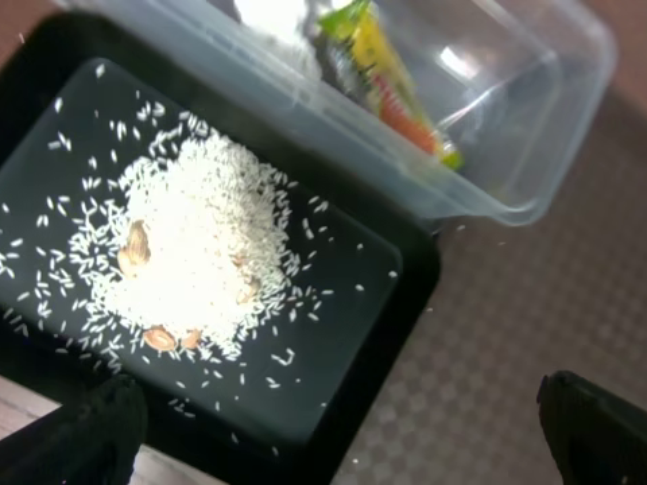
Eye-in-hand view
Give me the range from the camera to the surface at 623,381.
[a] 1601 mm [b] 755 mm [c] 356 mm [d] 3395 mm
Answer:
c
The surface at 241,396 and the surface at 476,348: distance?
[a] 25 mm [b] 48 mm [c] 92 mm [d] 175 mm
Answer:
d
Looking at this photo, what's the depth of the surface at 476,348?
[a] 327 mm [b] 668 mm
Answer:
a
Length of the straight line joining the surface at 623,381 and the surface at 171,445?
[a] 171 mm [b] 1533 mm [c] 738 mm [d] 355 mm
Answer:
d
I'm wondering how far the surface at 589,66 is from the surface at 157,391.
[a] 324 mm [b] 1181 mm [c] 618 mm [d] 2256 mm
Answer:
a
